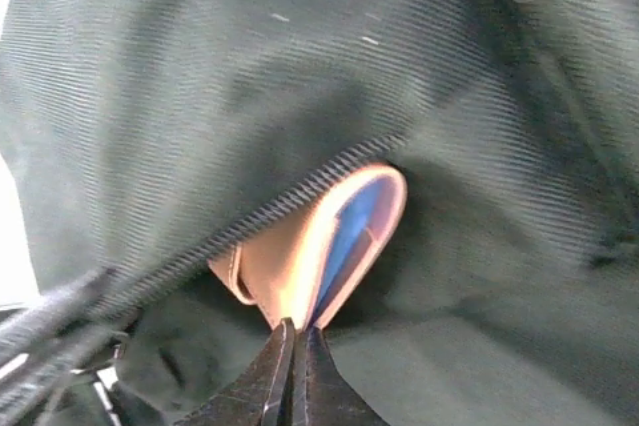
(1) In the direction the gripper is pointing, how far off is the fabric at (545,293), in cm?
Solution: 2 cm.
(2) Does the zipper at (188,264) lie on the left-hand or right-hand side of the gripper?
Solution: Left.
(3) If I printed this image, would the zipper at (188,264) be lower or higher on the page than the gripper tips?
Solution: Higher.
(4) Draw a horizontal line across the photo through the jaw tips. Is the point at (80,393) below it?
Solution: Yes.
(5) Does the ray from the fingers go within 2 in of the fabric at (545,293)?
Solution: No.
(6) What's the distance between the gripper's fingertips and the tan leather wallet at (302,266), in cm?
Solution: 2 cm.
